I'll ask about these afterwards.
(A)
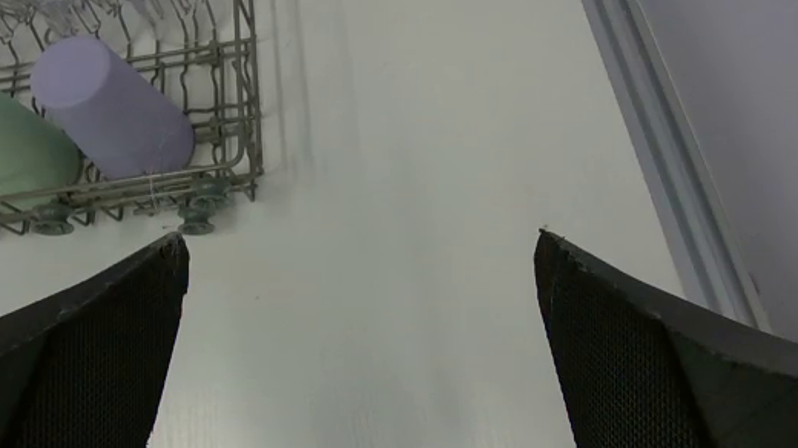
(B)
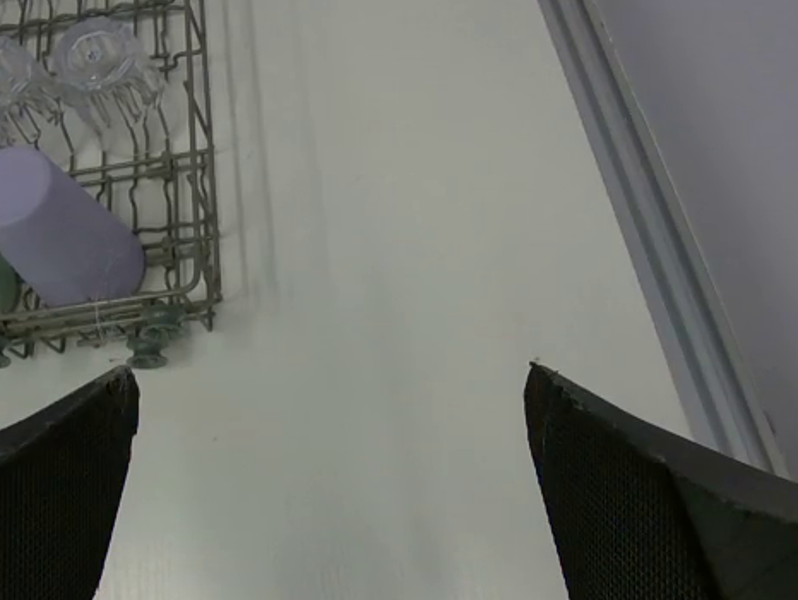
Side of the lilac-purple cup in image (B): left.
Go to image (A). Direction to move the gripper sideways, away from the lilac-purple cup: right.
